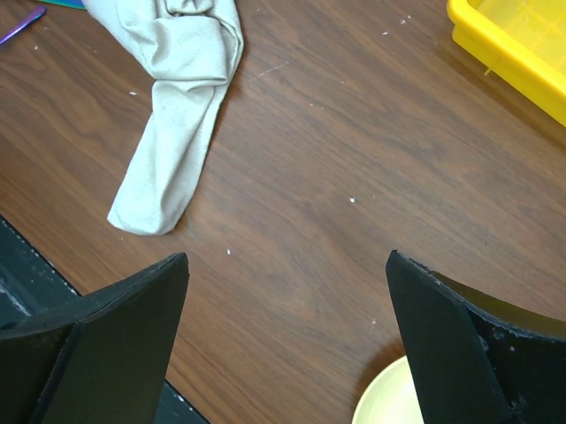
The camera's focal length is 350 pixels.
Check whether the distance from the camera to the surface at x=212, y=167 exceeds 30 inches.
No
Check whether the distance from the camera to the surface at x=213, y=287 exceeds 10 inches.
Yes
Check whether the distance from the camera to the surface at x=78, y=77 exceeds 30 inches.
No
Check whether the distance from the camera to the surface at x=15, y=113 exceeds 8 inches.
Yes
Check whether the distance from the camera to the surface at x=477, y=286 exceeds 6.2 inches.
Yes
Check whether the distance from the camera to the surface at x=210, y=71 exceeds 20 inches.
No
